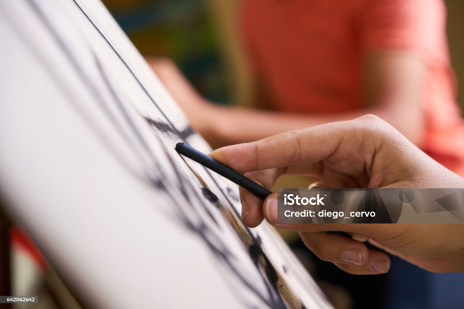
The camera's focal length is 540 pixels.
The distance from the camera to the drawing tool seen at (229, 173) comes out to 287 millimetres.
